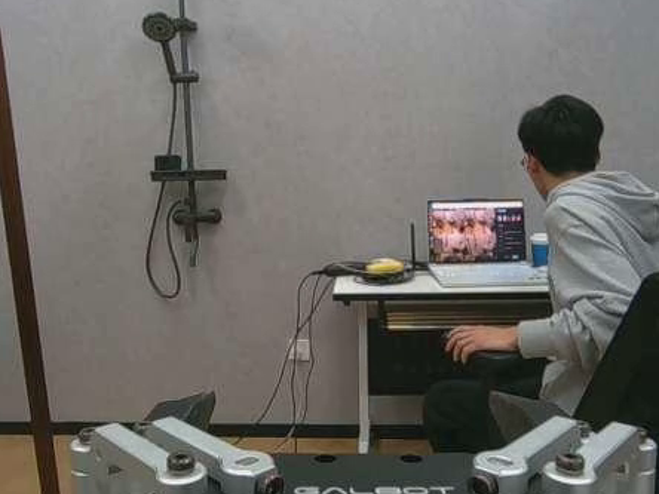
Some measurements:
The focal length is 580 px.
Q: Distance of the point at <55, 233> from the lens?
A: 236 centimeters
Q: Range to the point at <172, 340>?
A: 239 centimeters
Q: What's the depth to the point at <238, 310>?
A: 235 centimeters
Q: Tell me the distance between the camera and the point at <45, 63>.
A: 227 centimeters
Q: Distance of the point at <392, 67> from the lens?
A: 217 centimeters
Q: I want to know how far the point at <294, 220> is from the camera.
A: 228 centimeters
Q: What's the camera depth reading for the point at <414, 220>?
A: 225 centimeters
